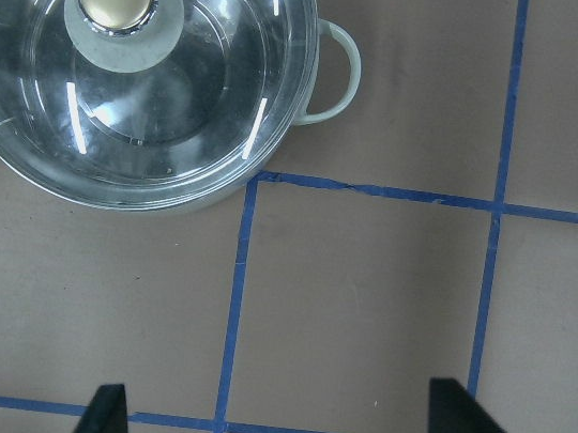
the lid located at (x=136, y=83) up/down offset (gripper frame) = Up: 13.6 centimeters.
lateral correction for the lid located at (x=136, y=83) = Left: 9.7 centimeters.
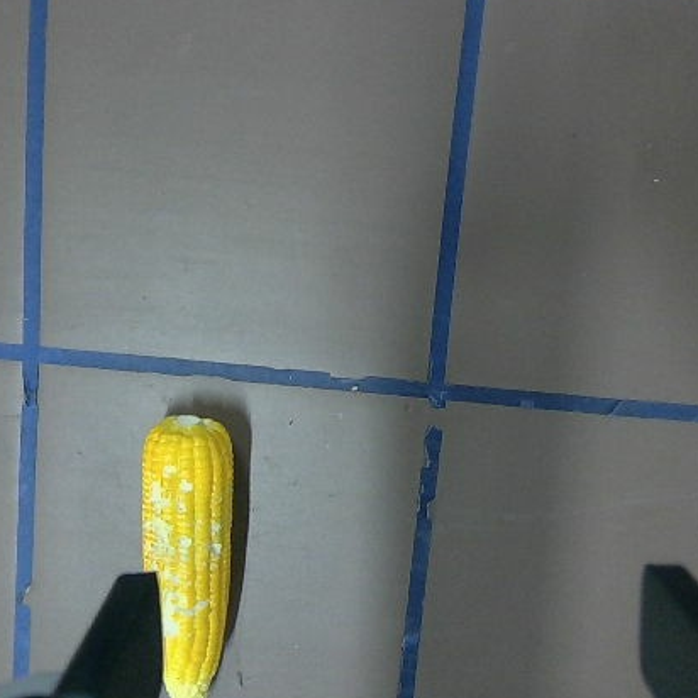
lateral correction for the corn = Left: 9.3 centimeters.
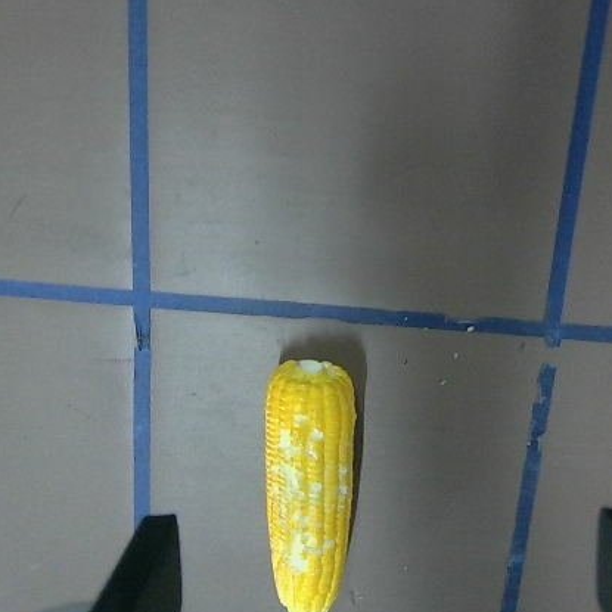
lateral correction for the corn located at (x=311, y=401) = Left: 2.4 centimeters.
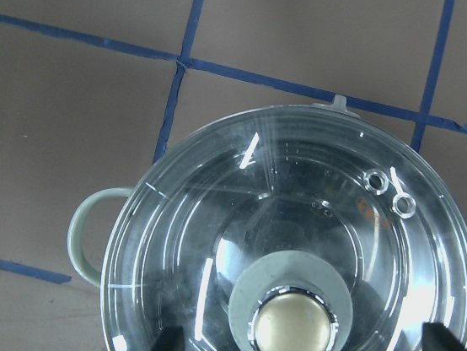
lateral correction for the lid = Left: 1.6 centimeters.
